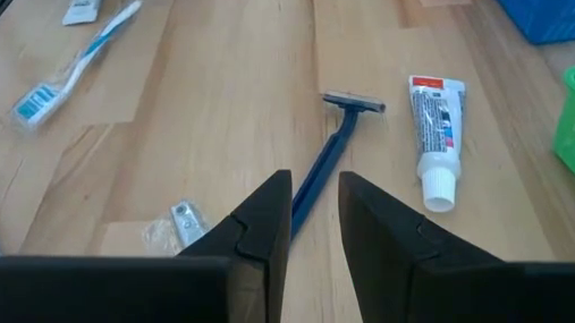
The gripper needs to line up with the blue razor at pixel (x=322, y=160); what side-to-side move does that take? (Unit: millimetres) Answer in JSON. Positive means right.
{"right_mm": 11}
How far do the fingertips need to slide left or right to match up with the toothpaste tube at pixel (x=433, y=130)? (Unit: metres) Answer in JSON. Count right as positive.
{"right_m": 0.075}
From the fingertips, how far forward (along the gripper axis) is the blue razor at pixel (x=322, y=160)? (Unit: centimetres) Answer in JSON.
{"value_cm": 11.0}
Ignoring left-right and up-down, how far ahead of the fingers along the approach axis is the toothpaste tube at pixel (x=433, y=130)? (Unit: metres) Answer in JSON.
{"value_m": 0.104}
